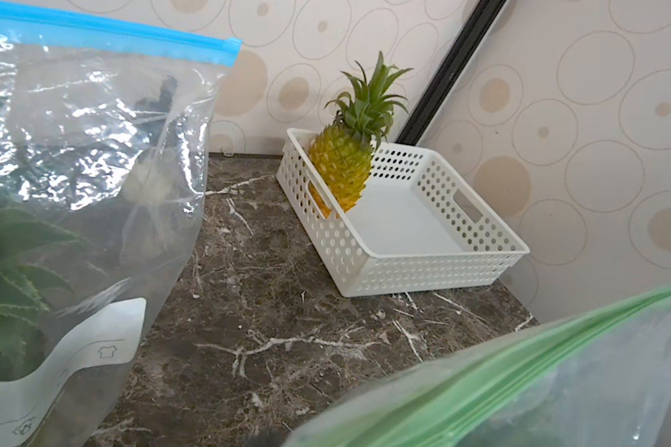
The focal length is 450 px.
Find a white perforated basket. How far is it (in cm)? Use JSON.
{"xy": [421, 236], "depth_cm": 75.0}
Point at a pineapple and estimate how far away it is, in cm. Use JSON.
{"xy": [345, 145], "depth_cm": 61.6}
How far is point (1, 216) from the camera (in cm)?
15.9
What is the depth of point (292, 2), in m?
0.651
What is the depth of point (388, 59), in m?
0.811
